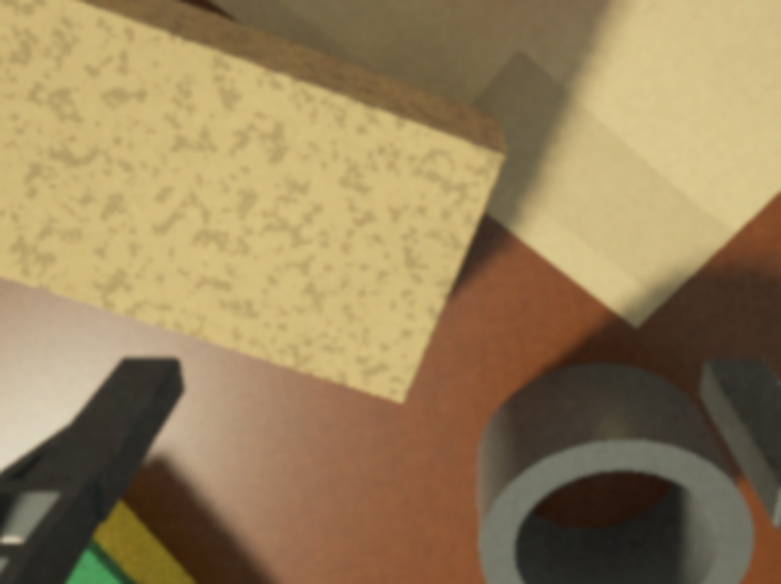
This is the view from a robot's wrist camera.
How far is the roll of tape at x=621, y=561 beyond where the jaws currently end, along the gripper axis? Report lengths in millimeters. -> 134 millimeters from the fingertips.
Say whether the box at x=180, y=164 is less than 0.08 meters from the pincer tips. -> No
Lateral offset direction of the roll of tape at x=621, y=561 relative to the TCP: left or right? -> My answer: right.
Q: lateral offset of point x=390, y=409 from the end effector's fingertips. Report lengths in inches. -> 0.9 inches to the left, roughly.
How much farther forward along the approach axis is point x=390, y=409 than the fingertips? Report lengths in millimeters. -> Roughly 155 millimeters.
